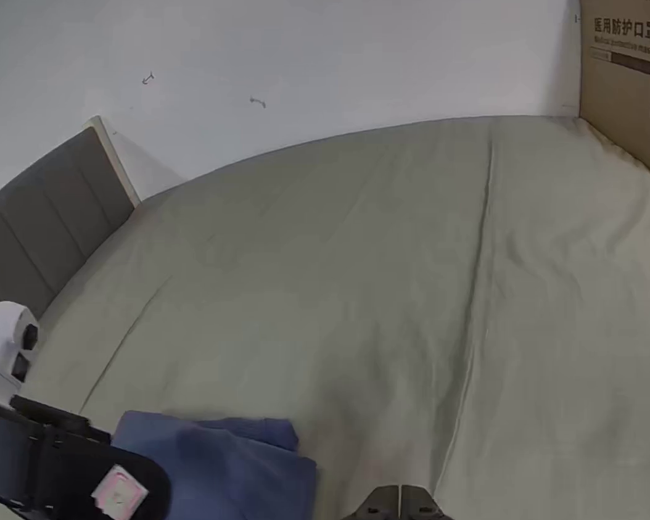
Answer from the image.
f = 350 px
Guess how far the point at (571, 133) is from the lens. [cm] About 67.7 cm
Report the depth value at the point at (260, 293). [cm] About 44.5 cm
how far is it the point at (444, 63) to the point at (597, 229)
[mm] About 687 mm
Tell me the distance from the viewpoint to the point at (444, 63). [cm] About 83.8 cm
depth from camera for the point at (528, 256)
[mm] About 353 mm
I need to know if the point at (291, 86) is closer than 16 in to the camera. No
